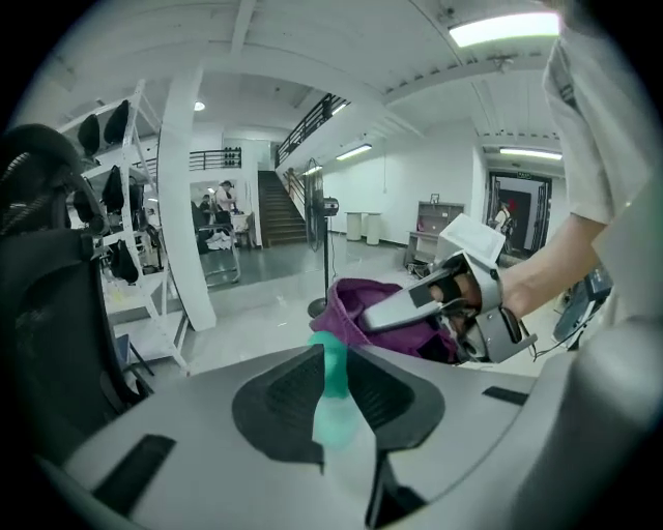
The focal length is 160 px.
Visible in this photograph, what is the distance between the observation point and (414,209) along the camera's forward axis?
3004 millimetres

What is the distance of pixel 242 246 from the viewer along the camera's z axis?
317.7 cm

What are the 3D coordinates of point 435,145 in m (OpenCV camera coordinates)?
(1.957, -2.357, 2.260)

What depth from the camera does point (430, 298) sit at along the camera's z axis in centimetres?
12.4

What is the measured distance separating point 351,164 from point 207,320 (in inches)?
193.50

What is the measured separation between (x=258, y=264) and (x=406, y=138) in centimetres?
390.5

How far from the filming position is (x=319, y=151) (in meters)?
3.95

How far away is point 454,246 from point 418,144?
12.542ft

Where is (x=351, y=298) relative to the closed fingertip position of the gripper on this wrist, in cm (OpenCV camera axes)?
(1.0, -2.1, 4.8)

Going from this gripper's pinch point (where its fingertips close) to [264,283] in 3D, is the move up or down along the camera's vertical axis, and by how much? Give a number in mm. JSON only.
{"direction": "down", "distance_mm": 125}

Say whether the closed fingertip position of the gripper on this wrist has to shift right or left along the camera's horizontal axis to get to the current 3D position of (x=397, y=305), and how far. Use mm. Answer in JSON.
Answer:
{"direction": "right", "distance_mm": 48}

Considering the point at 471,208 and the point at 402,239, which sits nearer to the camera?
the point at 471,208

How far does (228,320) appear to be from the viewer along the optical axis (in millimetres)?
1425

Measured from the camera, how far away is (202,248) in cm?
137.4

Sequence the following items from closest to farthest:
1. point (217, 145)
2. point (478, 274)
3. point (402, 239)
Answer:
point (478, 274) < point (402, 239) < point (217, 145)

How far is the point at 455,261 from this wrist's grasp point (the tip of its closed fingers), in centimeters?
13.0

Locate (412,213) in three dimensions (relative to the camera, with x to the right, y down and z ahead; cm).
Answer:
(168.2, -114.5, 306.1)

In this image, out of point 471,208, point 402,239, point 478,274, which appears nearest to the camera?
point 478,274

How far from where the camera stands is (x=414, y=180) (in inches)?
111.37

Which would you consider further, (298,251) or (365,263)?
(298,251)

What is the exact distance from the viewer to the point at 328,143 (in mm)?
3435

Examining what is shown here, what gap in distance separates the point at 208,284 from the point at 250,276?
49.0cm

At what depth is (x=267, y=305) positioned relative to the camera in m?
1.74

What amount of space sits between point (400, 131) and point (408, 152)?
0.53m

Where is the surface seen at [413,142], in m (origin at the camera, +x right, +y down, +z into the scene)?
(1.679, -2.639, 2.581)

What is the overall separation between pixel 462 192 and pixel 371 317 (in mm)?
3299
